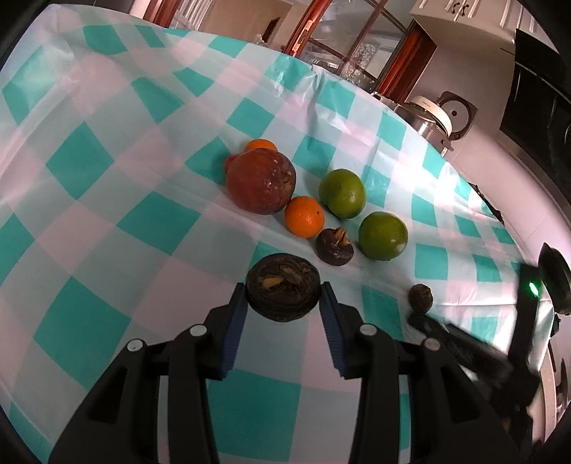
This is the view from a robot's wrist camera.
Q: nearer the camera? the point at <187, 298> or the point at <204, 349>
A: The point at <204, 349>
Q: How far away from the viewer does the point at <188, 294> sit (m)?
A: 0.132m
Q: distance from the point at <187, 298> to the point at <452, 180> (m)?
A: 0.496m
